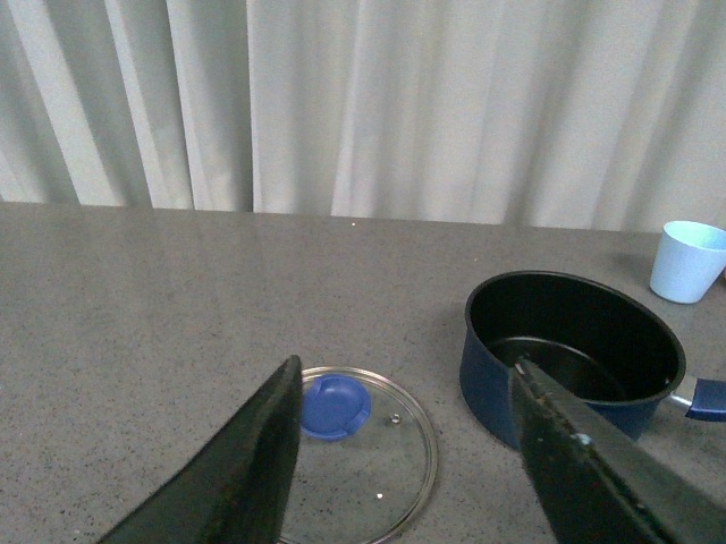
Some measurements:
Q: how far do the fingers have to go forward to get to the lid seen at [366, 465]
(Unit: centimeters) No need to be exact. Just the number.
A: 15
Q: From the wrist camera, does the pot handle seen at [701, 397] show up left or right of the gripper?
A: right
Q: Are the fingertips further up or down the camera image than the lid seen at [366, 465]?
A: up
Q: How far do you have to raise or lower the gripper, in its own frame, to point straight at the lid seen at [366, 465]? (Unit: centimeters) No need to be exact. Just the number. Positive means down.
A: 23
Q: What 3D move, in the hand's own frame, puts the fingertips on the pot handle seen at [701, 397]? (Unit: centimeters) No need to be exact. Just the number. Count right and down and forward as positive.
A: [24, 17, 16]
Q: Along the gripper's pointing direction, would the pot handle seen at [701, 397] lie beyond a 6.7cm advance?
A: yep
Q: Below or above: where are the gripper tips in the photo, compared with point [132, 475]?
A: above
